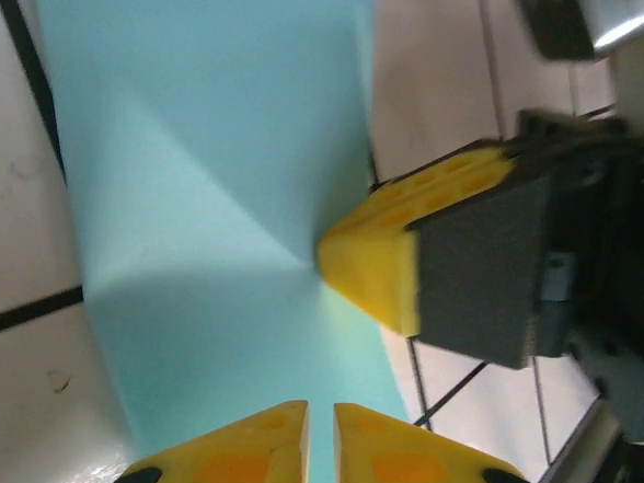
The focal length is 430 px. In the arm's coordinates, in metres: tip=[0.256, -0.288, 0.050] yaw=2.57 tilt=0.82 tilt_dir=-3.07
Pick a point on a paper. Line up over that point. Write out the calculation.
Paper: at (207, 176)
Going straight down, the gripper lands at: (224, 382)
Offset right in the image ≈ -0.005 m
Offset up in the image ≈ 0.058 m
Image right, in the arm's axes = (cos(yaw), sin(yaw)) = (cos(2.57), sin(2.57)) = (-0.841, 0.541)
Image up, in the arm's axes = (-sin(yaw), cos(yaw)) = (-0.541, -0.841)
Move = offset right × image right + offset up × image up = -0.005 × (-0.841, 0.541) + 0.058 × (-0.541, -0.841) = (-0.027, -0.051) m
Target = tip + move = (0.256, -0.288) + (-0.027, -0.051) = (0.229, -0.339) m
Distance to move = √((-0.027)² + (-0.051)²) = 0.058 m
Lined up already (within 0.02 m)? 0.058 ≥ 0.02, so no
